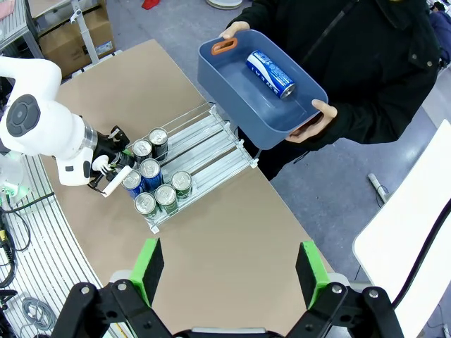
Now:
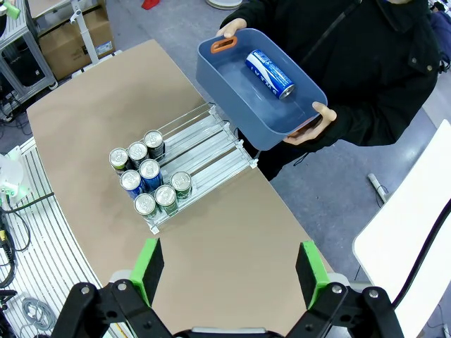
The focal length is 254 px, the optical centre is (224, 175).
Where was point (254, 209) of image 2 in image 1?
[254, 209]
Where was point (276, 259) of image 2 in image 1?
[276, 259]
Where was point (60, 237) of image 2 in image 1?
[61, 237]
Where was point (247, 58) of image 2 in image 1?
[248, 59]
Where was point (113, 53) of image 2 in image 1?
[113, 53]
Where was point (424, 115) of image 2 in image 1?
[424, 114]
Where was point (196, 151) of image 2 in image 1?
[197, 151]
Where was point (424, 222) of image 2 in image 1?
[424, 222]
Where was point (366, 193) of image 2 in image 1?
[366, 193]
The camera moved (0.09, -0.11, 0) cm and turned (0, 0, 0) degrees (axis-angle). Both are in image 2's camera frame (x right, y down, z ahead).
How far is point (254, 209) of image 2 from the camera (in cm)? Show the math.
Match in image 1: (254, 209)
Lens distortion: small
With the camera's turn undone = (254, 209) rotated by (0, 0, 0) degrees = (254, 209)
Shift in x = 254 - 254 = 0 px, too small to triangulate
Depth ≈ 75.8 cm
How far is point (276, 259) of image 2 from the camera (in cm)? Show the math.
Match in image 1: (276, 259)
Lens distortion: small
With the camera's turn undone = (276, 259) rotated by (0, 0, 0) degrees = (276, 259)
Shift in x = 276 - 276 = 0 px, too small to triangulate
Depth ≈ 72.0 cm
